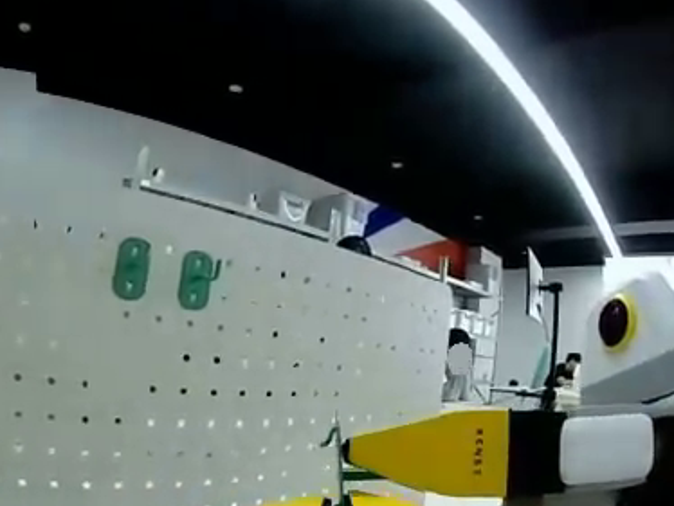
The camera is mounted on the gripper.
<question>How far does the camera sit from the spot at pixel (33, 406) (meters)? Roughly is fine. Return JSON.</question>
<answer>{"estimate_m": 0.18}</answer>
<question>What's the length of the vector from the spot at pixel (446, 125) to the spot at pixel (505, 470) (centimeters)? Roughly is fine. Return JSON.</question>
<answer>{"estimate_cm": 312}</answer>
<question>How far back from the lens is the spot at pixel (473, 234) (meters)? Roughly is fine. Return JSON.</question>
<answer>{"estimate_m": 4.76}</answer>
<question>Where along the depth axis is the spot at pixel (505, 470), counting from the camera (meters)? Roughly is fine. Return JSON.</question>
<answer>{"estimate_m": 0.09}</answer>
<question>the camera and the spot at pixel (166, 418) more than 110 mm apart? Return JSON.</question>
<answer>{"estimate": true}</answer>
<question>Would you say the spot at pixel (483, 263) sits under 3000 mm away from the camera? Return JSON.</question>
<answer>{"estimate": false}</answer>
